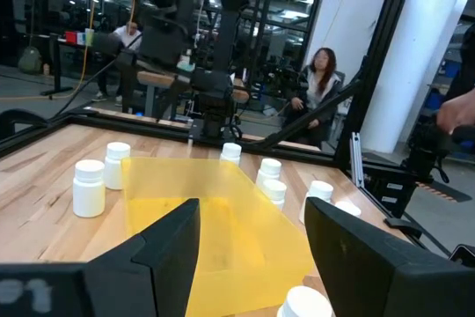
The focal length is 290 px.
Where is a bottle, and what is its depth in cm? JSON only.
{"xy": [88, 180], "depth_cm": 36.3}
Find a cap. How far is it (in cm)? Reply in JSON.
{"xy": [117, 149], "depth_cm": 44.7}
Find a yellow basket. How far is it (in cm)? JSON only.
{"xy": [259, 269], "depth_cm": 26.2}
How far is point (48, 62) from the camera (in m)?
3.858
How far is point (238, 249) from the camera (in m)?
0.383
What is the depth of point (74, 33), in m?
3.470
